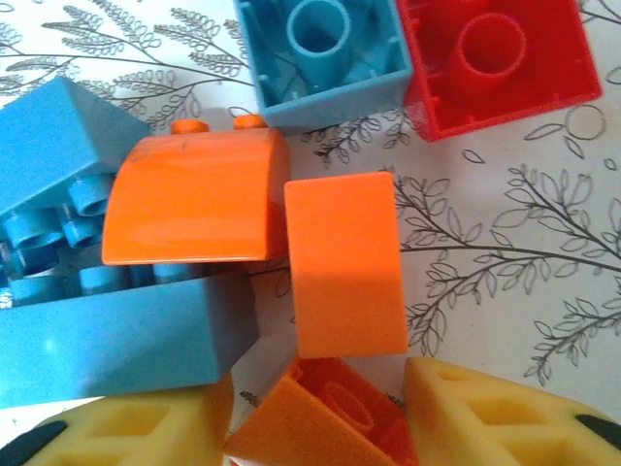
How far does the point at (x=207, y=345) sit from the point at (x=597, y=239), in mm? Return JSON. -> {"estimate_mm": 93}
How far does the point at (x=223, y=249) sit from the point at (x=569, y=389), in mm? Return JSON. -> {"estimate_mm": 88}
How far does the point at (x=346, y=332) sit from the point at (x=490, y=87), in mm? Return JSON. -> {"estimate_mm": 55}
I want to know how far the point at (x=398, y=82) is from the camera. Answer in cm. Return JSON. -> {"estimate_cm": 7.6}
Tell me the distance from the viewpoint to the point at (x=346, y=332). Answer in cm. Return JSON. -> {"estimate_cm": 6.5}
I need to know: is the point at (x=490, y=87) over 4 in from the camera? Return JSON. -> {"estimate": false}
